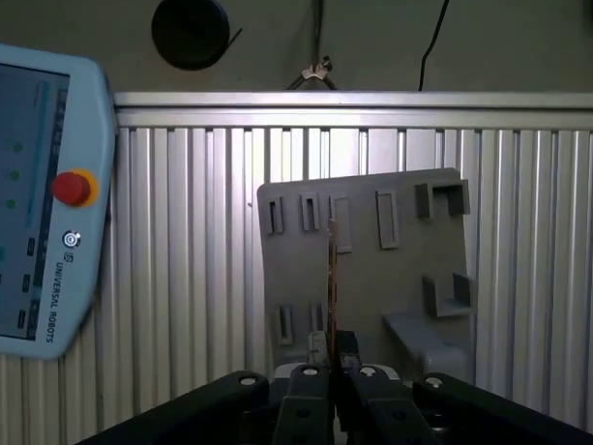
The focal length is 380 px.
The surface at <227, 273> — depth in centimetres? 39.8cm
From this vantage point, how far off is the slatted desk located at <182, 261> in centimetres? 39.7cm
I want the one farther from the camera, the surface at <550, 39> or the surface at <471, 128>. the surface at <550, 39>
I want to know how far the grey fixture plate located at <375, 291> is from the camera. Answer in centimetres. 38.9cm
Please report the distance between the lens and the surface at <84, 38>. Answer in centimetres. 119.4cm
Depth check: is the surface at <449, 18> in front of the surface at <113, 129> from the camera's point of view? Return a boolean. false
